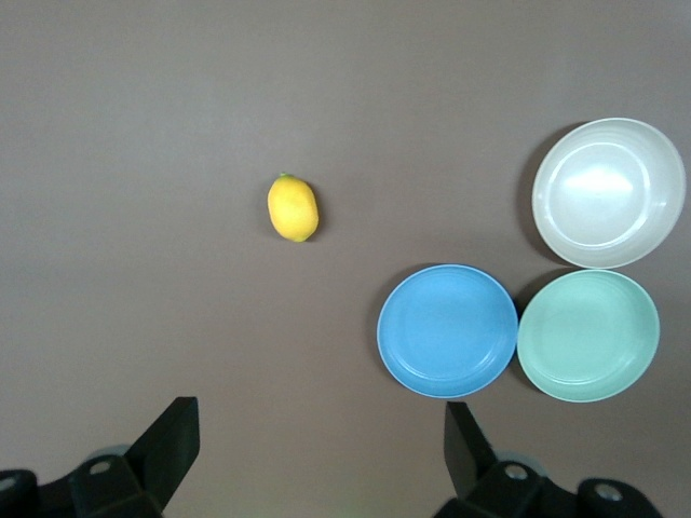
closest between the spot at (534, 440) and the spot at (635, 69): The spot at (635, 69).
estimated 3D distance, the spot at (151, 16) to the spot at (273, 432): 615 mm.
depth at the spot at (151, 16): 547 mm.
